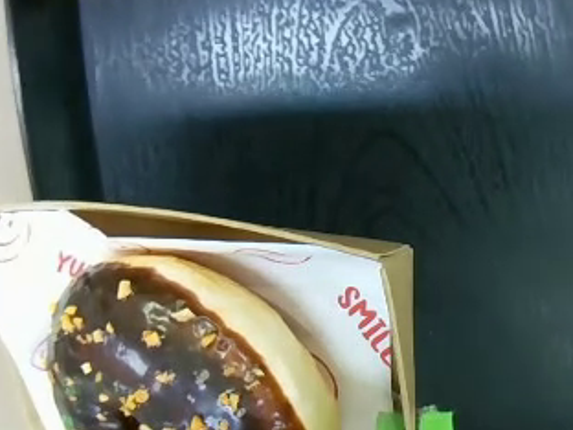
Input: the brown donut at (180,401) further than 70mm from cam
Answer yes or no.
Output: Yes.
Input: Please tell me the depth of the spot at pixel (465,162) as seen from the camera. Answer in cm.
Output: 23.6cm.
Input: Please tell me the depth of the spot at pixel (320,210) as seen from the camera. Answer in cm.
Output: 25.3cm.
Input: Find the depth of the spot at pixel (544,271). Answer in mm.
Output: 242mm.
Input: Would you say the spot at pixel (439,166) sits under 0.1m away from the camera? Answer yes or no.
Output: No.
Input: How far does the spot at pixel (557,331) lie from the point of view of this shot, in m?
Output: 0.249m.
